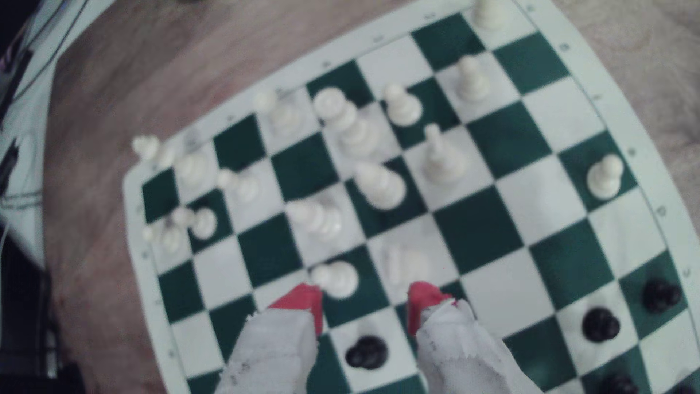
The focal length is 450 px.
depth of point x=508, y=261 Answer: Roughly 0.217 metres.
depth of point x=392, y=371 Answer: Roughly 0.220 metres.
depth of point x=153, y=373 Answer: Roughly 0.266 metres.
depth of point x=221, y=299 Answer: Roughly 0.261 metres.
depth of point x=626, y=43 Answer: Roughly 0.224 metres.
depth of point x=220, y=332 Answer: Roughly 0.256 metres.
